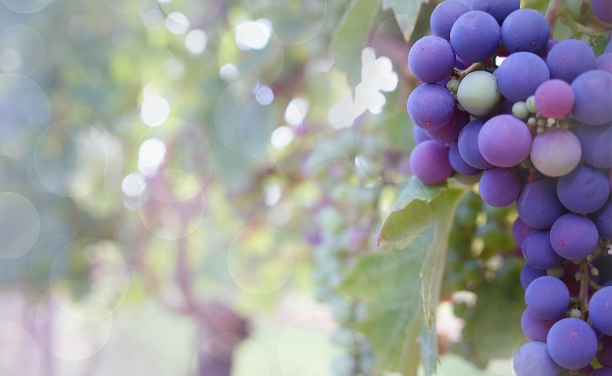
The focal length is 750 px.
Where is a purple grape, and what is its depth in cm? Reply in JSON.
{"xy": [521, 76], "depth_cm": 20.3}
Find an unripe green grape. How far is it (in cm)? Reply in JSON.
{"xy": [479, 92], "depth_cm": 20.9}
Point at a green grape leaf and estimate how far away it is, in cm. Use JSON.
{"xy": [414, 222], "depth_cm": 25.9}
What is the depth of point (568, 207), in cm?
20.8
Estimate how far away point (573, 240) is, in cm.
20.6
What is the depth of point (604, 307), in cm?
20.2
